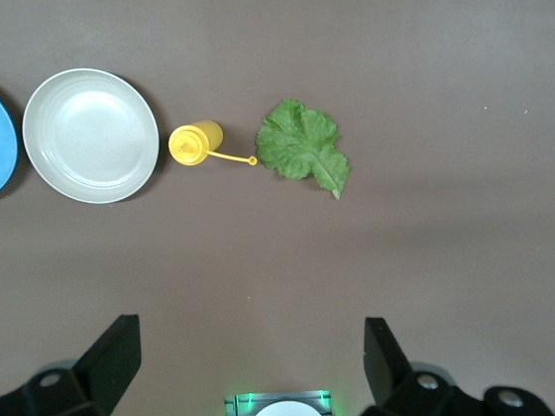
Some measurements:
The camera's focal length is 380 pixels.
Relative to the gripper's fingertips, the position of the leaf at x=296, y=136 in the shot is higher.
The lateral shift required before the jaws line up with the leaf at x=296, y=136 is 39 mm to the right.
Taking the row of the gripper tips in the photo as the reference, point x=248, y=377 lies below it.
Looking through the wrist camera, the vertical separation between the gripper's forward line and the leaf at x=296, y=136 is 87 mm up.
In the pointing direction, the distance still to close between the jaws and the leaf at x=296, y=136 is 427 mm.
